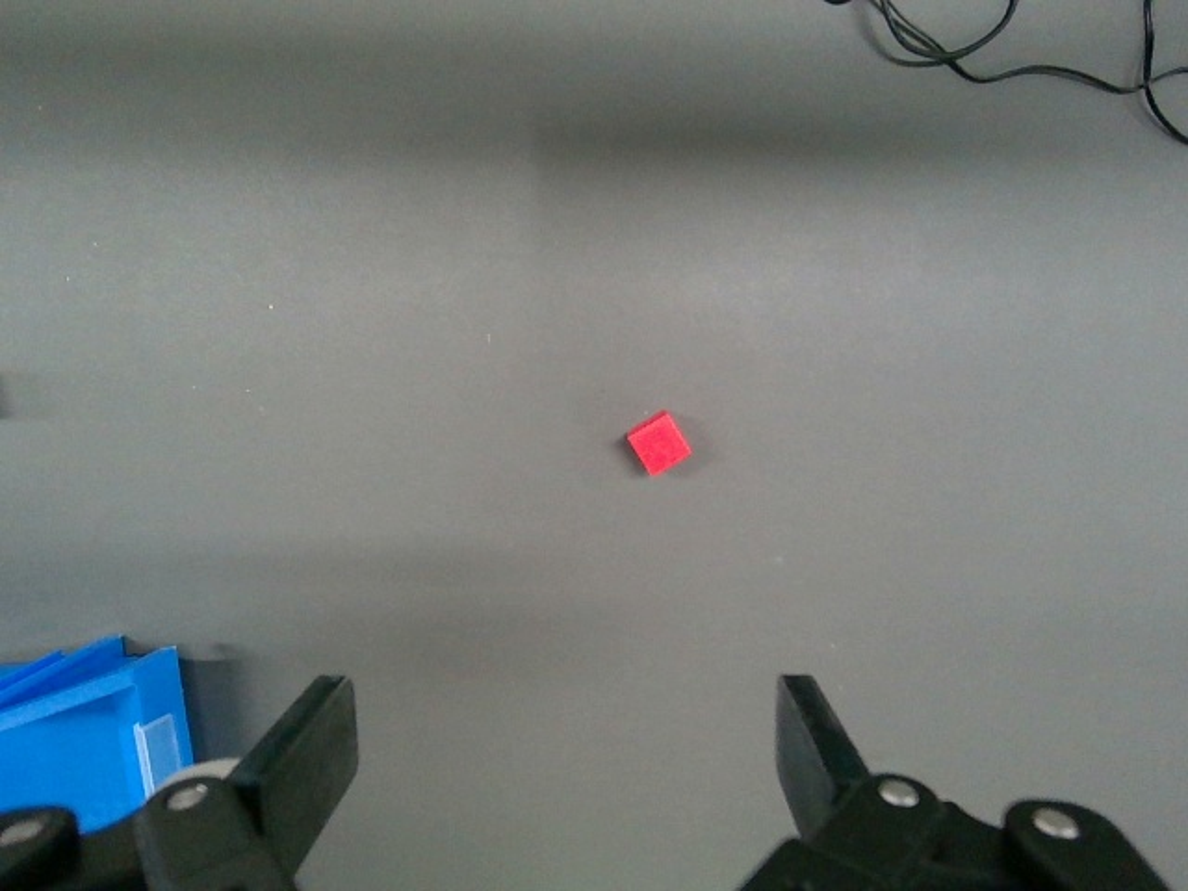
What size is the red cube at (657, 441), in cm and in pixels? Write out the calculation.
Real size ≈ 3.9 cm
Opposite edges: (646, 422), (672, 465)
Size in pixels = √((672 - 646)² + (465 - 422)²) = 50 px
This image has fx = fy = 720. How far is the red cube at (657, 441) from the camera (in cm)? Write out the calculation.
Distance = focal length × real size / size in pixels = 720 × 3.9 / 50 = 56.2 cm
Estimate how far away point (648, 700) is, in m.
0.598
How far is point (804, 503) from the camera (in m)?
0.577
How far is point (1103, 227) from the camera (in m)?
0.546
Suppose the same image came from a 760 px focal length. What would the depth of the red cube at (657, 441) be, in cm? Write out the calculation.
Distance = focal length × real size / size in pixels = 760 × 3.9 / 50 = 59.3 cm
